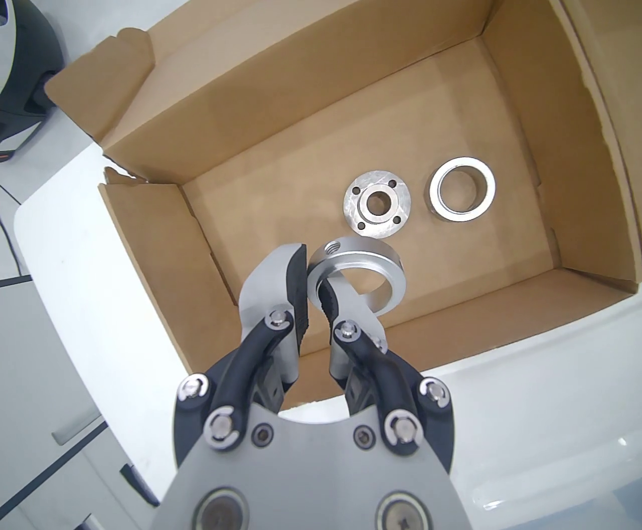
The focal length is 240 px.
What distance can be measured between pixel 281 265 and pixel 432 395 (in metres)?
0.074

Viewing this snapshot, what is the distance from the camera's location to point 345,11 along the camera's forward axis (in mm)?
135

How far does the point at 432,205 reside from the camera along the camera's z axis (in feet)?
0.621

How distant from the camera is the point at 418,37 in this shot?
162mm

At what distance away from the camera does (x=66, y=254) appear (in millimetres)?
265

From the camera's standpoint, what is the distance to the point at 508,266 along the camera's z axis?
0.648ft

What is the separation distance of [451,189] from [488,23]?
12.4cm

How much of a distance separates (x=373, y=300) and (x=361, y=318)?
3.9 cm

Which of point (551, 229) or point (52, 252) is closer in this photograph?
point (551, 229)

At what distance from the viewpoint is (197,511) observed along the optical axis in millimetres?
45

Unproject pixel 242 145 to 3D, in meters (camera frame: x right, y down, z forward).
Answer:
(-0.062, -0.107, 0.207)

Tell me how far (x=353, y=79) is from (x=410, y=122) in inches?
2.24

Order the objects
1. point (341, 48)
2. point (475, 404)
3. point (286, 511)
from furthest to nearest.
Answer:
1. point (475, 404)
2. point (341, 48)
3. point (286, 511)

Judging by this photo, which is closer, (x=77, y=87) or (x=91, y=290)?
(x=77, y=87)

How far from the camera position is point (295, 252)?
0.116 metres

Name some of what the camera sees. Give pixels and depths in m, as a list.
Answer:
- collar (372, 262): 0.114 m

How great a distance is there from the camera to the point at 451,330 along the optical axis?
7.17 inches

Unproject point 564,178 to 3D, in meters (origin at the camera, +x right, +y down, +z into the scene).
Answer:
(0.179, -0.064, 0.157)
